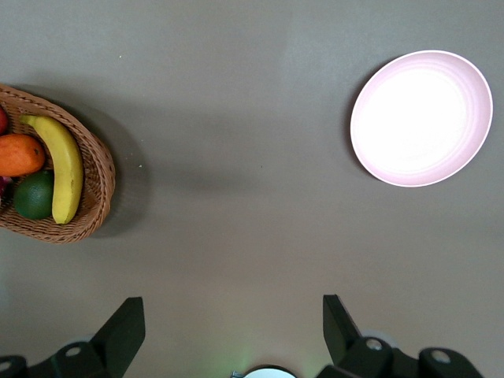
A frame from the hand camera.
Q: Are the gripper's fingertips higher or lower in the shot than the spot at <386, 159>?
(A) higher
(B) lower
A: B
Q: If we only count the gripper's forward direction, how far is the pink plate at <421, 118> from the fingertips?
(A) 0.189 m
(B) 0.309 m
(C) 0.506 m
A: B
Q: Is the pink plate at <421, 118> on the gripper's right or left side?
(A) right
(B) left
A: A
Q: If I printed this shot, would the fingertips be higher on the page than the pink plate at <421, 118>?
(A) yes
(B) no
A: B
